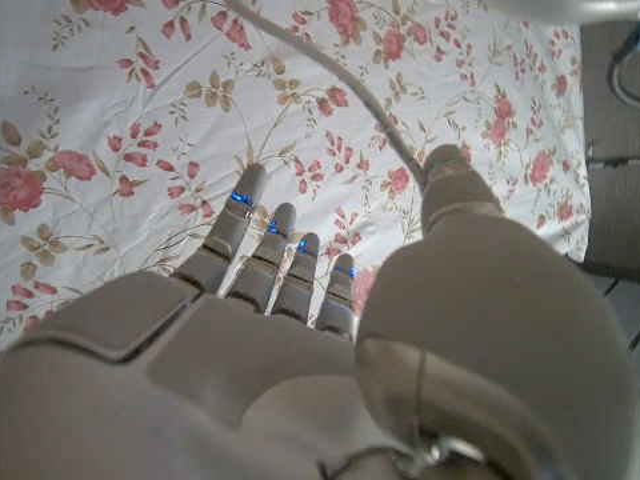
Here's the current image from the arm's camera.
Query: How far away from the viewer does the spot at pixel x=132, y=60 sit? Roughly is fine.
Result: 35 cm.
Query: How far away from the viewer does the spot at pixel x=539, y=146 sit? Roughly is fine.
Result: 67 cm.
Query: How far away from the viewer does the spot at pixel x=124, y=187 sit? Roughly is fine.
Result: 37 cm.
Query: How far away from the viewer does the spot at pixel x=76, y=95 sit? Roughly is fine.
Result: 34 cm.
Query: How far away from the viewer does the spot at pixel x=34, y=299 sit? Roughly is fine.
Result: 35 cm.
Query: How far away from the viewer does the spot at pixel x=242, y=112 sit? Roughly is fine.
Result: 42 cm.
